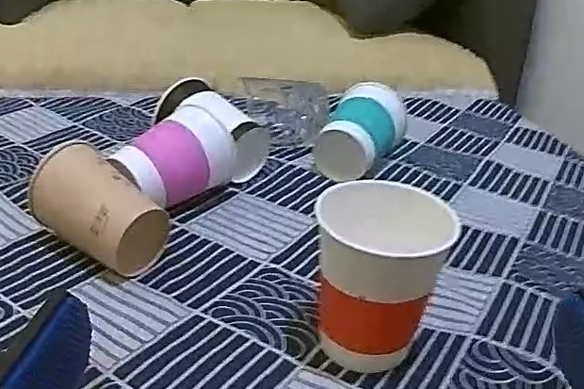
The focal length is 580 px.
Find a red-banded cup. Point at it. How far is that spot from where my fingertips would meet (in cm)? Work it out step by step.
Where the fingertips would meet: pixel (326, 287), depth ~ 13.1 cm
Red-banded cup: pixel (357, 327), depth ~ 29.3 cm
Forward = object depth - fingertip depth = 29.3 - 13.1 = 16.2 cm
Right of the fingertips ~ 1.6 cm
Down from the fingertips ~ 6.5 cm
Total distance = sqrt(forward**2 + right**2 + down**2) = sqrt(16.2**2 + 1.6**2 + 6.5**2) = 17.5 cm
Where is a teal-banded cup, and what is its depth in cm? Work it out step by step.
Location: (367, 122)
Edge pixels: (332, 113), (388, 153)
Apparent size = sqrt((388 - 332)**2 + (153 - 113)**2) = 69 px
True size ~ 6.3 cm
Depth = focal length * true size / apparent size = 580 * 6.3 / 69 = 53.0 cm
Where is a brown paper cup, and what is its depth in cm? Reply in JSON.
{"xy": [85, 200], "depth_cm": 35.2}
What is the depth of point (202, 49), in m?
1.013
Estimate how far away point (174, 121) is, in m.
0.454
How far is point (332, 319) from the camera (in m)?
0.303
